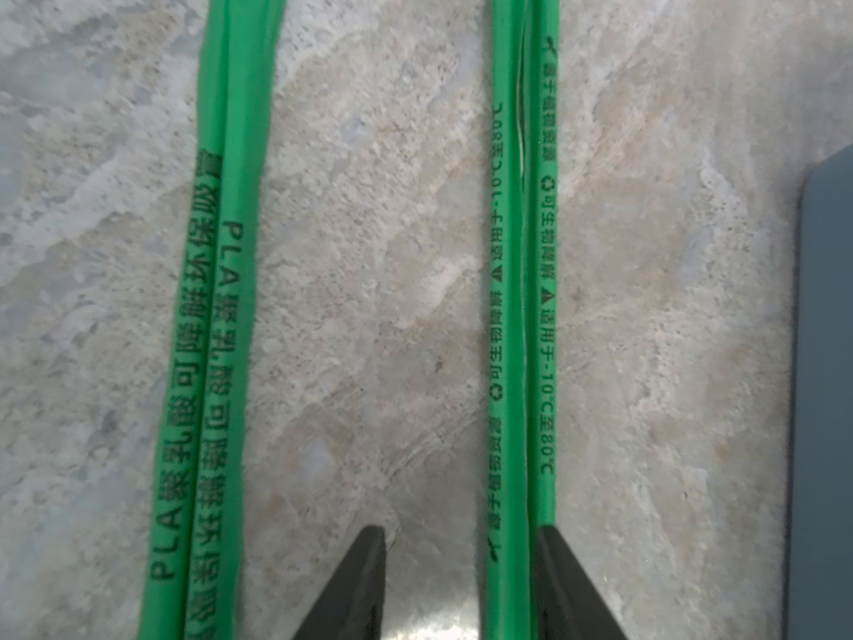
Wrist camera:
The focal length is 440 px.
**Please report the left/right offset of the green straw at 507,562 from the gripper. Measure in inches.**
0.4 inches right

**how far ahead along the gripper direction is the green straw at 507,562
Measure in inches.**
0.3 inches

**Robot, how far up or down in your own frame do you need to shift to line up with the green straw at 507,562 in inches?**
0.7 inches down

